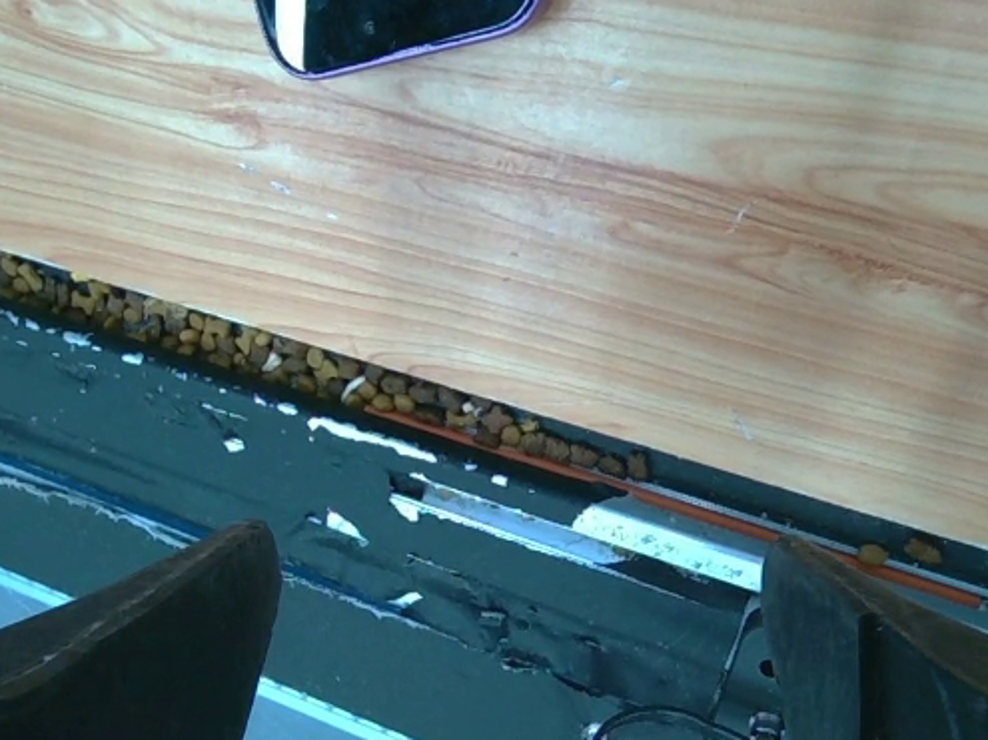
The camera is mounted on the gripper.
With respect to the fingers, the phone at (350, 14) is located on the left.
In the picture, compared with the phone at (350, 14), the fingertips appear lower.
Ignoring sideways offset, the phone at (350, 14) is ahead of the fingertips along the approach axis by 11.1cm.
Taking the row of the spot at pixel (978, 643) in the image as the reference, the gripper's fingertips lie above it.
